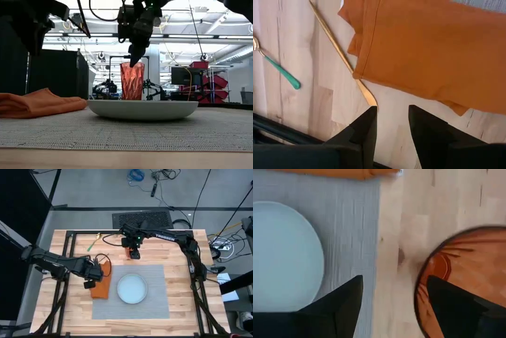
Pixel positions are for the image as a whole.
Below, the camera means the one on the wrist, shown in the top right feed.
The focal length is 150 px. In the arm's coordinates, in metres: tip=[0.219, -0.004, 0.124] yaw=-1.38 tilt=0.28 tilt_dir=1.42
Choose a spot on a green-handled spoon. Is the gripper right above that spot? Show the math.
Green-handled spoon: pixel (263, 53)
Spot straight below the gripper: (407, 80)
Offset right in the picture ≈ -0.301 m
Offset up in the picture ≈ 0.035 m
Picture right, in the arm's axes = (cos(yaw), sin(yaw)) = (cos(-1.38), sin(-1.38)) = (0.190, -0.982)
Picture up, in the arm's axes = (-sin(yaw), cos(yaw)) = (0.982, 0.190)
Move = offset right × picture right + offset up × picture up = -0.301 × (0.190, -0.982) + 0.035 × (0.982, 0.190) = (-0.023, 0.302) m
Target = tip + move = (0.219, -0.004) + (-0.023, 0.302) = (0.196, 0.298) m
Distance to move = √((-0.023)² + 0.302²) = 0.303 m
Lined up (within 0.02 m)? 0.303 ≥ 0.02, so no
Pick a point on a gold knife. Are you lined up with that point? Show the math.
Gold knife: pixel (343, 55)
Spot straight below the gripper: (407, 80)
Offset right in the picture ≈ -0.110 m
Offset up in the picture ≈ 0.031 m
Picture right, in the arm's axes = (cos(yaw), sin(yaw)) = (cos(-1.38), sin(-1.38)) = (0.190, -0.982)
Picture up, in the arm's axes = (-sin(yaw), cos(yaw)) = (0.982, 0.190)
Move = offset right × picture right + offset up × picture up = -0.110 × (0.190, -0.982) + 0.031 × (0.982, 0.190) = (0.010, 0.114) m
Target = tip + move = (0.219, -0.004) + (0.010, 0.114) = (0.229, 0.110) m
Distance to move = √(0.010² + 0.114²) = 0.114 m
Lined up (within 0.02 m)? 0.114 ≥ 0.02, so no
